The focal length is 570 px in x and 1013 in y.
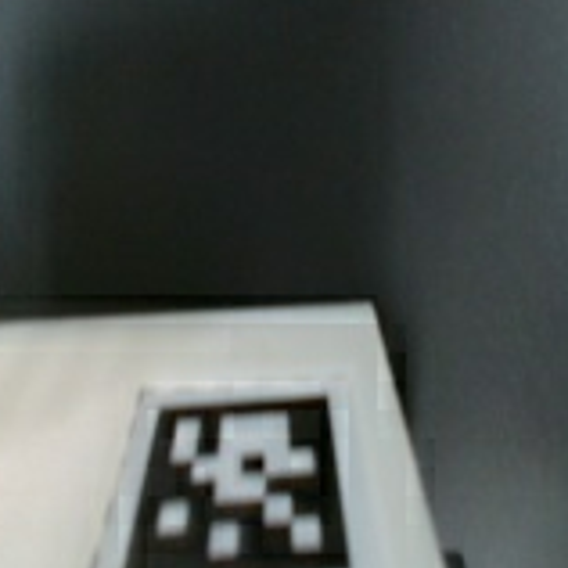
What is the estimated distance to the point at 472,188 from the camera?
82mm

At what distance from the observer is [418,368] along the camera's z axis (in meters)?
0.09

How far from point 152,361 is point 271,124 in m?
0.02

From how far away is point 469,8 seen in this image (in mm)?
77

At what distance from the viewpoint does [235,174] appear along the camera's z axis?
0.08 meters

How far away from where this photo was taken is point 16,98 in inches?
3.06

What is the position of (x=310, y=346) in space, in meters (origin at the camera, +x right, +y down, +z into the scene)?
(0.004, 0.005, 0.076)

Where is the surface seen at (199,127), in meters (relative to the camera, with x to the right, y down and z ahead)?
(-0.012, -0.012, 0.079)

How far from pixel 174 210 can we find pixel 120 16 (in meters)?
0.02

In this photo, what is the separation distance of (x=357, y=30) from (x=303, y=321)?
24mm

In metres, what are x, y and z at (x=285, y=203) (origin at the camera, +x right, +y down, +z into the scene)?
(0.000, -0.007, 0.081)

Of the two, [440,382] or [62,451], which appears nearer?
[62,451]

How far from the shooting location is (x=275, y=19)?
0.252ft

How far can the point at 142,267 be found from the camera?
3.25 inches

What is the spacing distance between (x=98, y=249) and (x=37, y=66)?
1.6cm

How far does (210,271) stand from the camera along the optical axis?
0.272ft

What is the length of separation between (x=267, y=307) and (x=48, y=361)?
0.098 ft

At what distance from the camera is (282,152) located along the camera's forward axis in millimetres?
80

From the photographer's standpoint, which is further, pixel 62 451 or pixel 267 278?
pixel 267 278

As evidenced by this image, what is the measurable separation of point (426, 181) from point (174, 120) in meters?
0.04
